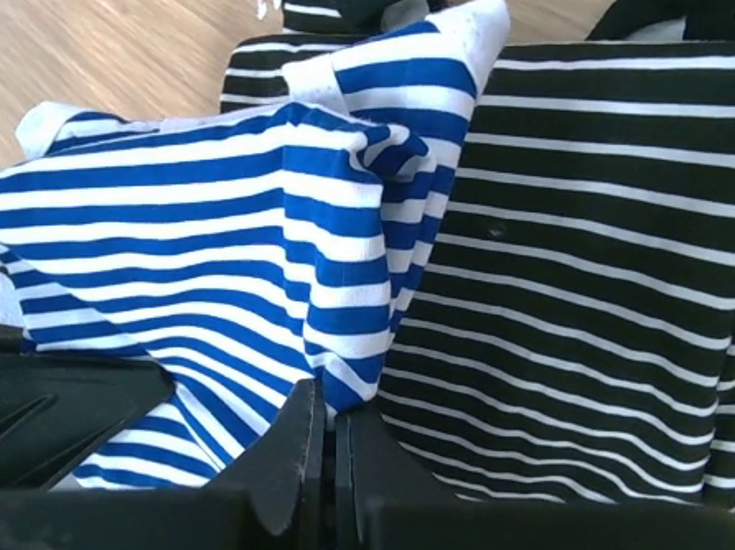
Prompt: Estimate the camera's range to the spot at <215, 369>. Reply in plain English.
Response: Roughly 18.8 cm.

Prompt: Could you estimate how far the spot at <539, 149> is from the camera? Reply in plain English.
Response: Its depth is about 17.2 cm.

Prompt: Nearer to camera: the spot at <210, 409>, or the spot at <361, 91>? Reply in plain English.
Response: The spot at <361, 91>, I think.

